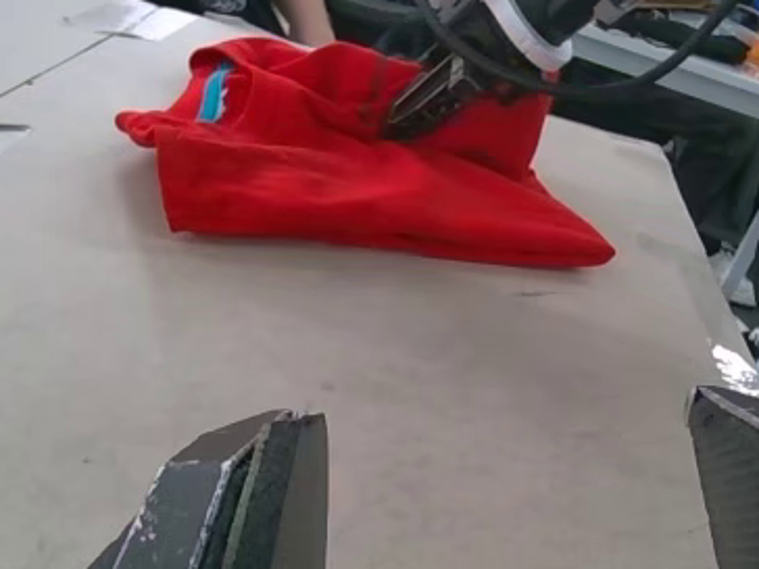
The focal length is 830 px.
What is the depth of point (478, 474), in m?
0.27
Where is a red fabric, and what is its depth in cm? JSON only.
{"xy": [292, 161], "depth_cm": 37.5}
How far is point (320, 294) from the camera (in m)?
0.34
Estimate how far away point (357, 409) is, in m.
0.28
